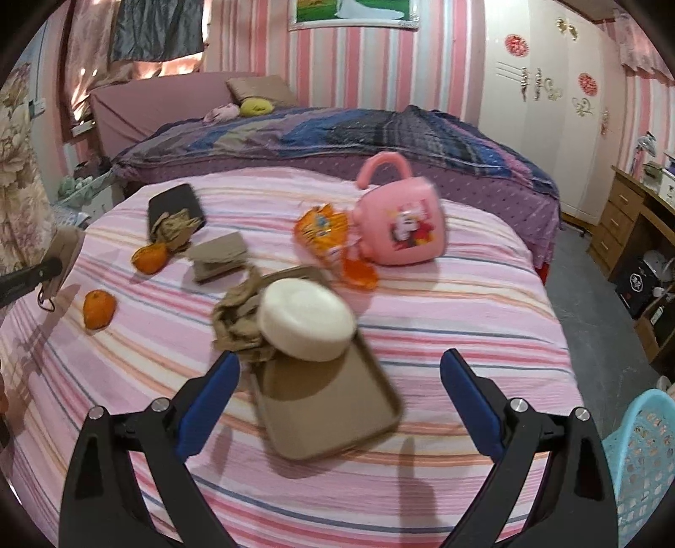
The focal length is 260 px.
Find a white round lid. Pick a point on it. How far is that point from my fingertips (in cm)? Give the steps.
Where the fingertips would meet: pixel (340, 348), depth ≈ 12.9 cm
White round lid: pixel (308, 318), depth ≈ 14.3 cm
Forward = object depth - fingertip depth = 14.3 - 12.9 = 1.4 cm
Right of the fingertips ≈ -1.7 cm
Down from the fingertips ≈ -1.3 cm
Total distance = √(forward² + right² + down²) = √(1.4² + (-1.7)² + (-1.3)²) = 2.6 cm
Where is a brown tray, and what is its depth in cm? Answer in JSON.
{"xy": [333, 417], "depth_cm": 12.8}
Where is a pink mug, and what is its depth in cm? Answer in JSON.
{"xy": [400, 228], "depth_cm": 19.9}
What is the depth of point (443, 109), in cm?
202.6
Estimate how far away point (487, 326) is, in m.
0.170
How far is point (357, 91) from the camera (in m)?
2.137
